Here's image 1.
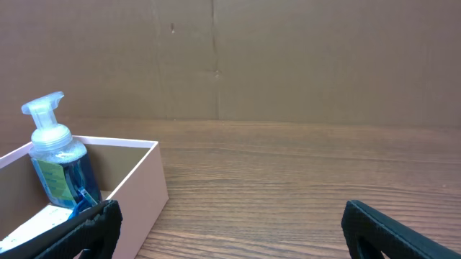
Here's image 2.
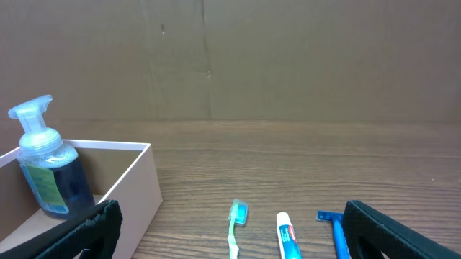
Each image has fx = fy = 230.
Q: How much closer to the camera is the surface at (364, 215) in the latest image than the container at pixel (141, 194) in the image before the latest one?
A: 20.3 cm
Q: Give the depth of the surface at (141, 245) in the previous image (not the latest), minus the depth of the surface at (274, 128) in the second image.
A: -29.7 cm
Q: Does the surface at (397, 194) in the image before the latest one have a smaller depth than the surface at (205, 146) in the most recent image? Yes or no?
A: Yes
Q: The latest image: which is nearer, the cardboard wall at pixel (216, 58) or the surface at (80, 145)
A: The surface at (80, 145)
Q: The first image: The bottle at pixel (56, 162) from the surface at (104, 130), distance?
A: 31.5 cm
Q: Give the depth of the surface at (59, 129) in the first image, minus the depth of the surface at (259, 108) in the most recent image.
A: -31.3 cm
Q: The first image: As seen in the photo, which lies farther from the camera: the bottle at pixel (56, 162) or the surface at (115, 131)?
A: The surface at (115, 131)
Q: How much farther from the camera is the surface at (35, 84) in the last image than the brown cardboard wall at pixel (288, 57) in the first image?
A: 8.6 cm
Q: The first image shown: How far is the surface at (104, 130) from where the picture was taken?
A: 59.7 cm
